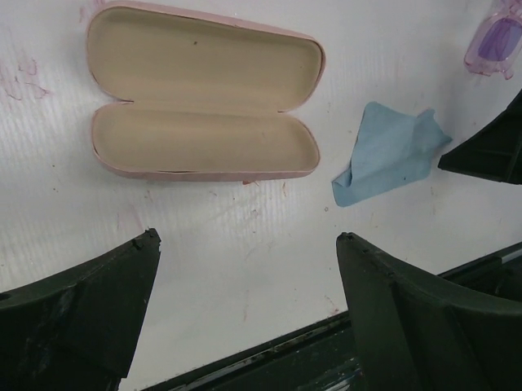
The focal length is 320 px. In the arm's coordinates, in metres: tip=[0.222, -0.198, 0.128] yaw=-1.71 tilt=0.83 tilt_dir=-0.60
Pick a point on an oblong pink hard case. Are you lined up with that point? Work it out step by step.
Oblong pink hard case: at (205, 93)
Going straight down, the gripper lands at: (191, 204)
Offset right in the picture ≈ 0.013 m
Offset up in the picture ≈ 0.084 m
Picture right, in the arm's axes = (cos(yaw), sin(yaw)) = (cos(-1.71), sin(-1.71)) = (-0.139, -0.990)
Picture up, in the arm's axes = (-sin(yaw), cos(yaw)) = (0.990, -0.139)
Move = offset right × picture right + offset up × picture up = 0.013 × (-0.139, -0.990) + 0.084 × (0.990, -0.139) = (0.081, -0.025) m
Goal = tip + move = (0.222, -0.198) + (0.081, -0.025) = (0.303, -0.223) m
Length of the move = √(0.081² + (-0.025)²) = 0.085 m
Lined up (within 0.02 m)? 0.085 ≥ 0.02, so no
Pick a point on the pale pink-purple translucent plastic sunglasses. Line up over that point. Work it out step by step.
Pale pink-purple translucent plastic sunglasses: at (497, 41)
Going straight down, the gripper lands at: (191, 204)
Offset right in the picture ≈ 0.332 m
Offset up in the picture ≈ 0.157 m
Picture right, in the arm's axes = (cos(yaw), sin(yaw)) = (cos(-1.71), sin(-1.71)) = (-0.139, -0.990)
Picture up, in the arm's axes = (-sin(yaw), cos(yaw)) = (0.990, -0.139)
Move = offset right × picture right + offset up × picture up = 0.332 × (-0.139, -0.990) + 0.157 × (0.990, -0.139) = (0.109, -0.351) m
Goal = tip + move = (0.222, -0.198) + (0.109, -0.351) = (0.331, -0.549) m
Length of the move = √(0.109² + (-0.351)²) = 0.368 m
Already lined up (within 0.02 m)? 0.368 ≥ 0.02, so no
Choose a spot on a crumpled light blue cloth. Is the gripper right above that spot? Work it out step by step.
Crumpled light blue cloth: at (387, 155)
Going straight down, the gripper lands at: (191, 204)
Offset right in the picture ≈ 0.204 m
Offset up in the picture ≈ 0.035 m
Picture right, in the arm's axes = (cos(yaw), sin(yaw)) = (cos(-1.71), sin(-1.71)) = (-0.139, -0.990)
Picture up, in the arm's axes = (-sin(yaw), cos(yaw)) = (0.990, -0.139)
Move = offset right × picture right + offset up × picture up = 0.204 × (-0.139, -0.990) + 0.035 × (0.990, -0.139) = (0.006, -0.207) m
Goal = tip + move = (0.222, -0.198) + (0.006, -0.207) = (0.228, -0.405) m
Length of the move = √(0.006² + (-0.207)²) = 0.207 m
Lined up (within 0.02 m)? 0.207 ≥ 0.02, so no
